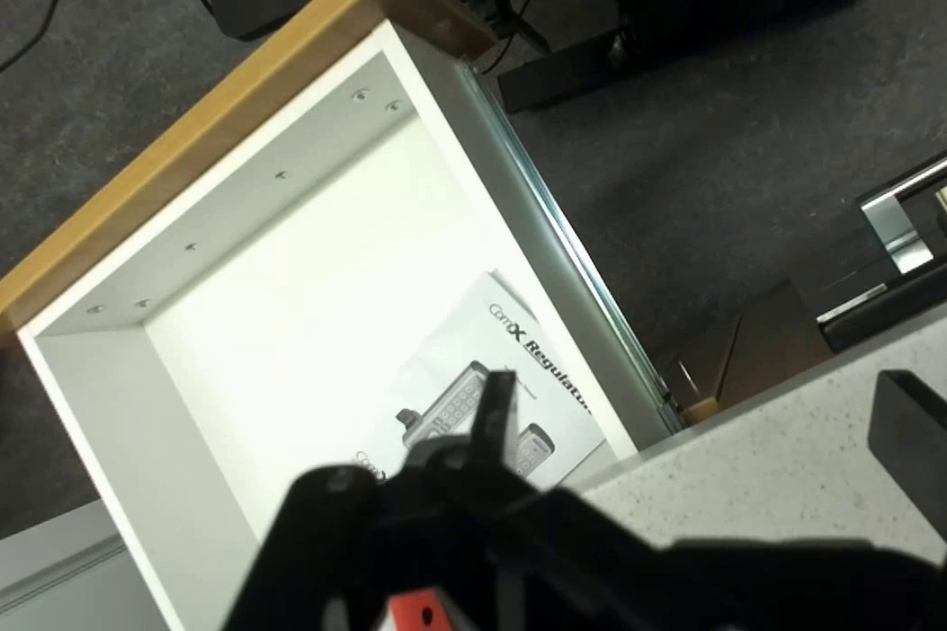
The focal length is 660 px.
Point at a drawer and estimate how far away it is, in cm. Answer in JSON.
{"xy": [224, 342], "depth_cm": 56.7}
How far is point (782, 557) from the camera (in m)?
0.094
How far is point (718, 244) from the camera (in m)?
1.138
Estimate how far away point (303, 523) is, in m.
0.098
